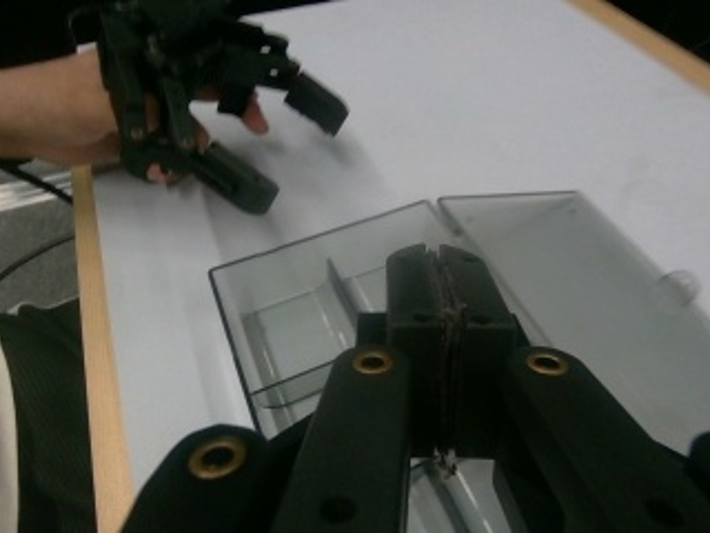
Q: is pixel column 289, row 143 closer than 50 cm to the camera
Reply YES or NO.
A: YES
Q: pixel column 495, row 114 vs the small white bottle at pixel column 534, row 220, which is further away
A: no small white bottle visible
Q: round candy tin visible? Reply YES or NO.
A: NO
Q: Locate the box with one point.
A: column 293, row 323
